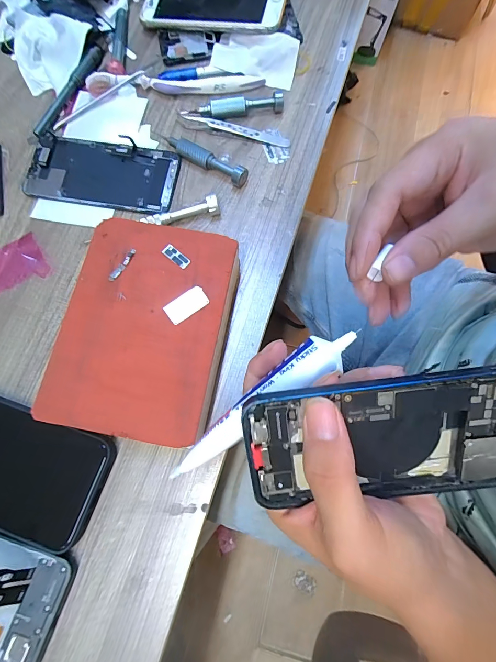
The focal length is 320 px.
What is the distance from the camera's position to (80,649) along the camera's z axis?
21.9 cm

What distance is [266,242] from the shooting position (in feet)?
0.98

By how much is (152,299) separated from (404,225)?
0.18 m

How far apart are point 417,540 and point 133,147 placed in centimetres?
37.6

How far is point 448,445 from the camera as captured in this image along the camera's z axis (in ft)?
0.56

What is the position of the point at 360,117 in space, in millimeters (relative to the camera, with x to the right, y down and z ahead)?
(433, -820, 1247)

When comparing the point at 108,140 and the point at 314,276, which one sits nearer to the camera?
the point at 108,140

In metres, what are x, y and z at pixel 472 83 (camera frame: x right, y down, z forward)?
(0.889, -0.980, 1.285)

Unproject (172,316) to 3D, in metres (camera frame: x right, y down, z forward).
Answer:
(-0.055, -0.011, 0.238)

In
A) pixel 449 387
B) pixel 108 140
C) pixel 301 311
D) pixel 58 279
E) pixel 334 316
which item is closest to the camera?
pixel 449 387

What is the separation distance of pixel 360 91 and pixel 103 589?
166.8cm

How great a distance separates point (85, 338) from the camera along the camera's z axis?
232 millimetres

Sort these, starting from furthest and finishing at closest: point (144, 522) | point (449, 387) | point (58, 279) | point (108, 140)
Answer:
point (108, 140) → point (58, 279) → point (144, 522) → point (449, 387)

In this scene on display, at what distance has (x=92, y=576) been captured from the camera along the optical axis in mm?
230

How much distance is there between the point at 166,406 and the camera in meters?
0.22

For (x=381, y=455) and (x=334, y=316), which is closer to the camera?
(x=381, y=455)

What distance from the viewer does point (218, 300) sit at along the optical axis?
243 millimetres

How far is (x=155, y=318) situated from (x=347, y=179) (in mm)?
1194

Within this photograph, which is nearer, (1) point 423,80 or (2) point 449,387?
(2) point 449,387

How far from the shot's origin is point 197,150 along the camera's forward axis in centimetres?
30.9

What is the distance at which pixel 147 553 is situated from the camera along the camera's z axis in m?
0.23

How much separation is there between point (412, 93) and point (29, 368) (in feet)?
5.36

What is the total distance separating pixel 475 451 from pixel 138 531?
8.88 inches
